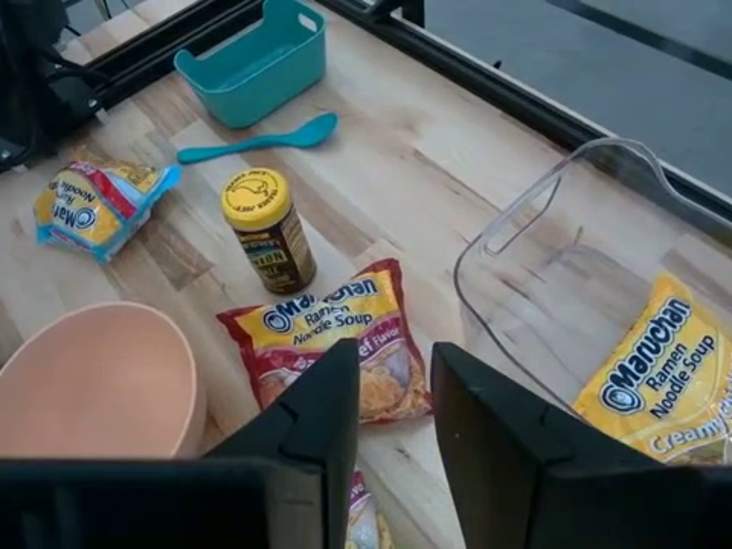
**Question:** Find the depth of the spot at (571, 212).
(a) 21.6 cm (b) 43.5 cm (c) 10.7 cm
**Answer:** b

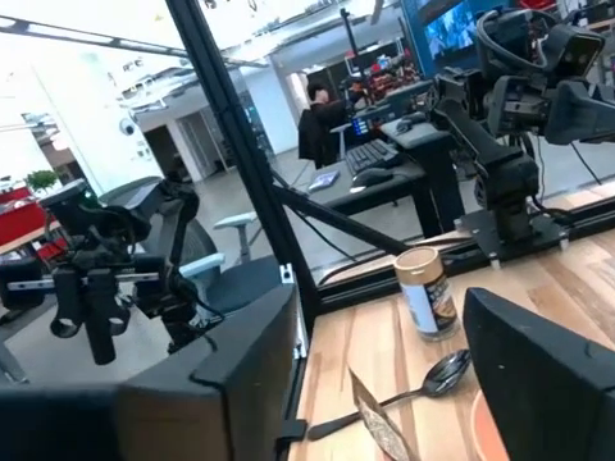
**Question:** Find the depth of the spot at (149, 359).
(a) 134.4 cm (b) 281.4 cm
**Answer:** b

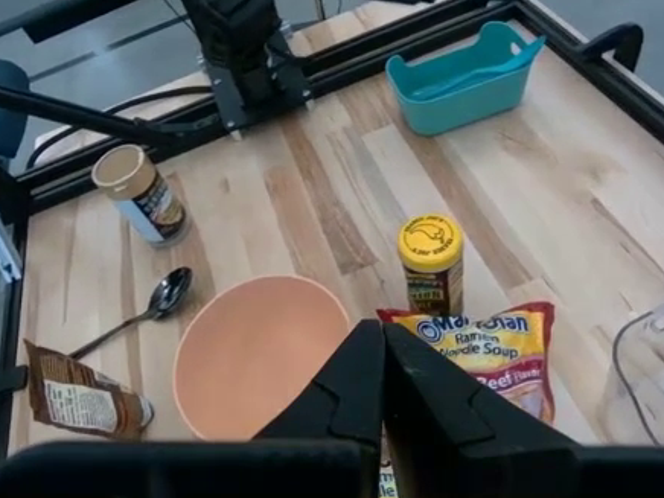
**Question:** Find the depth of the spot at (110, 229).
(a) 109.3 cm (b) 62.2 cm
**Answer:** b

